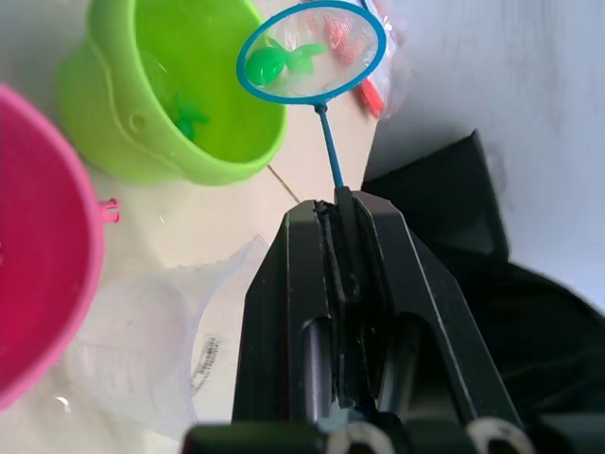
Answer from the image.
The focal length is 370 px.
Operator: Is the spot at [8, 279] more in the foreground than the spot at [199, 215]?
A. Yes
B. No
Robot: A
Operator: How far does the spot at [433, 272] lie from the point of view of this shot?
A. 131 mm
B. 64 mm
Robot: B
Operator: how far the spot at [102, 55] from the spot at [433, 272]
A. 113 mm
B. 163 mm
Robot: B
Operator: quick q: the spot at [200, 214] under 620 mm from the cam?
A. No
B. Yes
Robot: B
